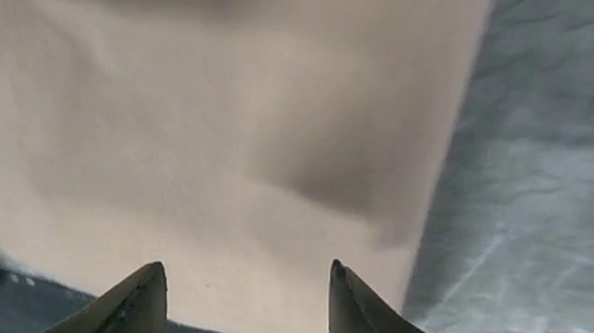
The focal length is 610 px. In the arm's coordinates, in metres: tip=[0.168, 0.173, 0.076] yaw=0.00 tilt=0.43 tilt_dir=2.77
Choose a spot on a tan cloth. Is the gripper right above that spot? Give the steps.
Tan cloth: pixel (184, 51)
Spot straight below the gripper: (324, 147)
Offset right in the picture ~ -0.046 m
Offset up in the picture ~ 0.025 m
Picture right, in the arm's axes = (cos(yaw), sin(yaw)) = (cos(0.00), sin(0.00)) = (1.000, 0.000)
Picture up, in the arm's axes = (-sin(yaw), cos(yaw)) = (0.000, 1.000)
Move = offset right * picture right + offset up * picture up = -0.046 * (1.000, 0.000) + 0.025 * (0.000, 1.000) = (-0.046, 0.025) m
New position = tip + move = (0.168, 0.173) + (-0.046, 0.025) = (0.122, 0.198) m
Distance to move = sqrt((-0.046)**2 + 0.025**2) = 0.052 m
Lined up (within 0.02 m)? 0.052 >= 0.02, so no
